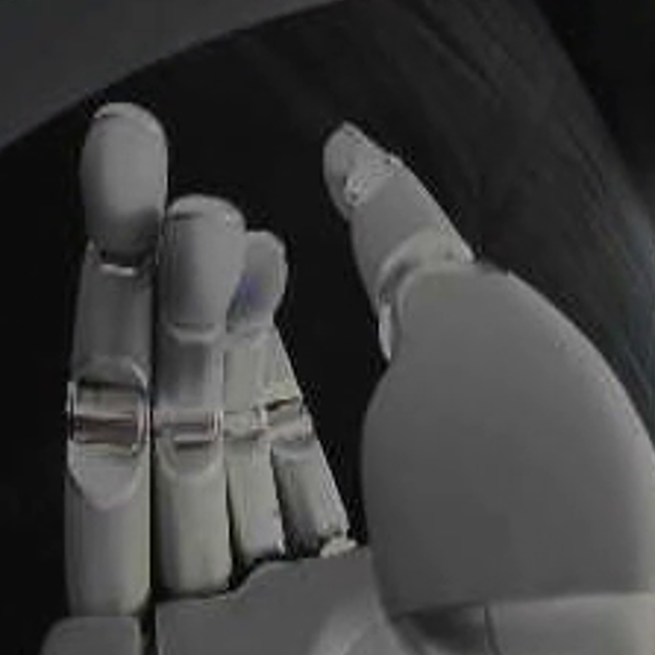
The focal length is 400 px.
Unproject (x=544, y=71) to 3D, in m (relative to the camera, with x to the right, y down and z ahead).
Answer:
(1.138, -1.092, 1.734)

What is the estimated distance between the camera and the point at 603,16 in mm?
1849

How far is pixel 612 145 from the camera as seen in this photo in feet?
6.529

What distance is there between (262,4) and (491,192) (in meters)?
1.107

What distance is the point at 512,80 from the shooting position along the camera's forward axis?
5.013 feet

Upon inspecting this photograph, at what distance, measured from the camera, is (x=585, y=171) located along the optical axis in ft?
5.472

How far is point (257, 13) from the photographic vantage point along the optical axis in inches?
13.58

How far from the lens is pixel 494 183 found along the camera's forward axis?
1.263 m

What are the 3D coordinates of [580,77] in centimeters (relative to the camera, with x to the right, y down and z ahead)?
(158.7, -128.0, 200.5)

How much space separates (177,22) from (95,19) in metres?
0.081

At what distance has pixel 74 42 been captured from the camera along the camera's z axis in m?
0.203

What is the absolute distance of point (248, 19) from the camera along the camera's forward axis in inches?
13.37

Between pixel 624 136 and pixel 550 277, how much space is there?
1.741 m

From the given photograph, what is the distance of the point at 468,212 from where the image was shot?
45.73 inches

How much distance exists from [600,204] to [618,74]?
1.060m

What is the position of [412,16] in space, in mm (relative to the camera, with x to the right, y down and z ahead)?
(309, -942, 1294)

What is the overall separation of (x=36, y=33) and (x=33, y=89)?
0.037m

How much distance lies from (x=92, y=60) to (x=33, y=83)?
4.6 centimetres
